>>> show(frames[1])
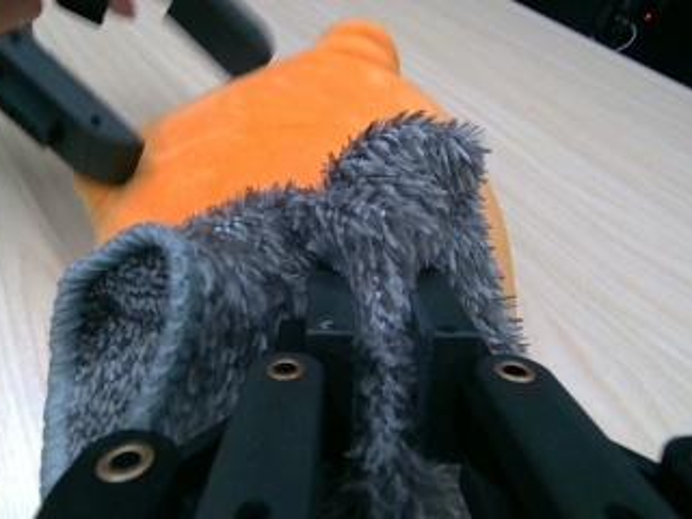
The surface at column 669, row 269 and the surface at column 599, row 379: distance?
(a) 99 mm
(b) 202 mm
(a) 99 mm
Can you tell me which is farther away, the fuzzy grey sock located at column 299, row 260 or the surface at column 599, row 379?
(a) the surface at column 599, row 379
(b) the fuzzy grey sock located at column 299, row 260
(a) the surface at column 599, row 379
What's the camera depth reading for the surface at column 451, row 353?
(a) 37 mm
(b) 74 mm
(b) 74 mm
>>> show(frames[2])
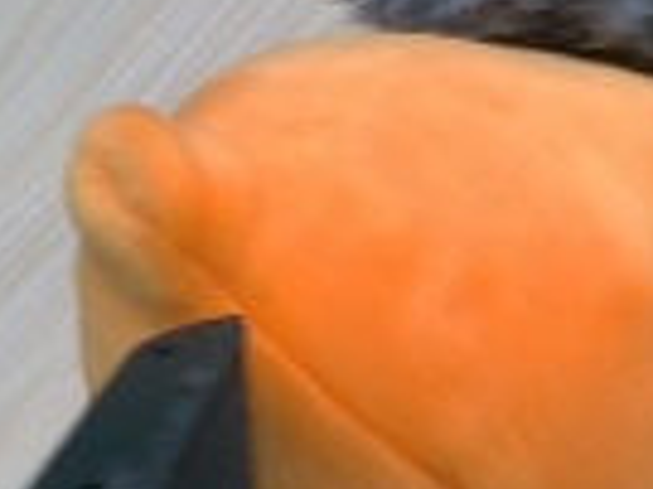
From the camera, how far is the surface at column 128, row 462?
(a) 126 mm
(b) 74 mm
(b) 74 mm
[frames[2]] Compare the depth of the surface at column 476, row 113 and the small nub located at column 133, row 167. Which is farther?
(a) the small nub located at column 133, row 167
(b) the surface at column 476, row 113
(b) the surface at column 476, row 113
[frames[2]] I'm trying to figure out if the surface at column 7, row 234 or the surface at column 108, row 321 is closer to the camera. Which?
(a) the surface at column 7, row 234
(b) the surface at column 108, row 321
(b) the surface at column 108, row 321
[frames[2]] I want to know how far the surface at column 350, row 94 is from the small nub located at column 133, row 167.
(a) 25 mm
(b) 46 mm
(a) 25 mm
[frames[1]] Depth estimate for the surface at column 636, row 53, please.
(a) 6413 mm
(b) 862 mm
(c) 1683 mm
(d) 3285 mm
(c) 1683 mm
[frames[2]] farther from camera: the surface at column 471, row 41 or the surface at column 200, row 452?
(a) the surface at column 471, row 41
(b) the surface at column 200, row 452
(a) the surface at column 471, row 41
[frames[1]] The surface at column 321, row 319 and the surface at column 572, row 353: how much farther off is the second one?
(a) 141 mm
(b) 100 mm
(a) 141 mm
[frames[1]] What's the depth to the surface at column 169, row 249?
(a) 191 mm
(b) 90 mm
(b) 90 mm
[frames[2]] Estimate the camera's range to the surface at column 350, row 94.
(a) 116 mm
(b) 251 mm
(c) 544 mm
(a) 116 mm
